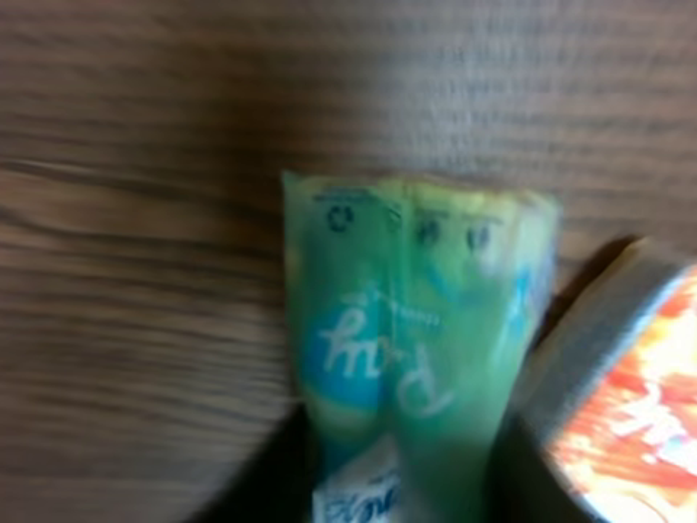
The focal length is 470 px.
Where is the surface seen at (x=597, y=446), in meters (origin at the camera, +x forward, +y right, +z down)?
(0.103, 0.057, 0.042)

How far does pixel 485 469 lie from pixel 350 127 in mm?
77

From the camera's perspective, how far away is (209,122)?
0.357ft

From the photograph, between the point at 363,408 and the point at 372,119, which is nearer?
the point at 363,408

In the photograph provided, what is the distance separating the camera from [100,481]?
0.13 meters

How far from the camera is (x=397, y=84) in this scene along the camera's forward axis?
0.351 feet

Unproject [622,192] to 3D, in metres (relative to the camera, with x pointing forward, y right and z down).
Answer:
(0.113, 0.069, -0.017)

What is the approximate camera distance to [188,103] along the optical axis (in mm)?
108

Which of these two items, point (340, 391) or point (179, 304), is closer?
point (340, 391)

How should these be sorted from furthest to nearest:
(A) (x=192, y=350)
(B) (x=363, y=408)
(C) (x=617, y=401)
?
(A) (x=192, y=350)
(C) (x=617, y=401)
(B) (x=363, y=408)

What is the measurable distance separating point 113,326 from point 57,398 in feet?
0.09

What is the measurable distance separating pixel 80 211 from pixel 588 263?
12.5cm

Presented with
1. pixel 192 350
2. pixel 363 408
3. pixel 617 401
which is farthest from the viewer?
pixel 192 350

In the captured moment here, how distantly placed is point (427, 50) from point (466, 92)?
0.01 m

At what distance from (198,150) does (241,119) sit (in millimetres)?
12

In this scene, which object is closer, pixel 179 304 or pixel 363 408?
pixel 363 408

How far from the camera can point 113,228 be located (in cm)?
11.5

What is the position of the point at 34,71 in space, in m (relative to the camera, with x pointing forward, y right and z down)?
(0.106, -0.068, -0.041)

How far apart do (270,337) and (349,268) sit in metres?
0.05

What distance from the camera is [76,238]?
11.5cm

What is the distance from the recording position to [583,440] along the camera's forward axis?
10.3 centimetres

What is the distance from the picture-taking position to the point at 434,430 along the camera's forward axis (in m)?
0.08

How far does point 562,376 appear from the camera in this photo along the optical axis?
109 millimetres
